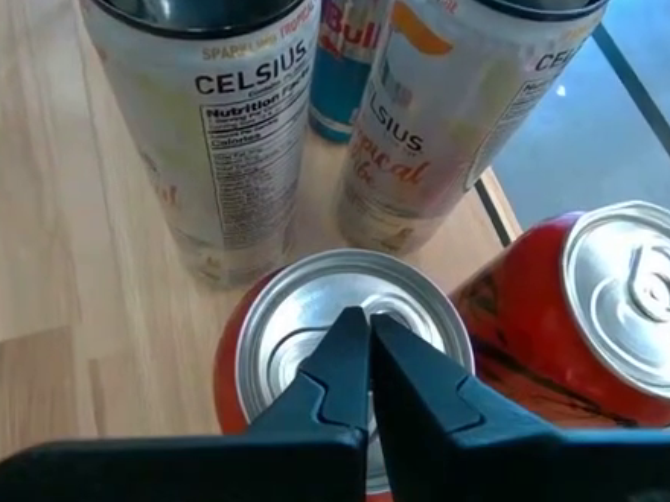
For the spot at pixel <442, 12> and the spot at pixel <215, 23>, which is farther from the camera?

The spot at pixel <442, 12>.

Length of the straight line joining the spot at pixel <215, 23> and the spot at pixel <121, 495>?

9.5 cm.

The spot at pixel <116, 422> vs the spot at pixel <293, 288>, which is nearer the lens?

The spot at pixel <293, 288>.

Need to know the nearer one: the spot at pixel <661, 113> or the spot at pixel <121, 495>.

The spot at pixel <121, 495>.

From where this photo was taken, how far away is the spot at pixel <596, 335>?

11.7 cm.

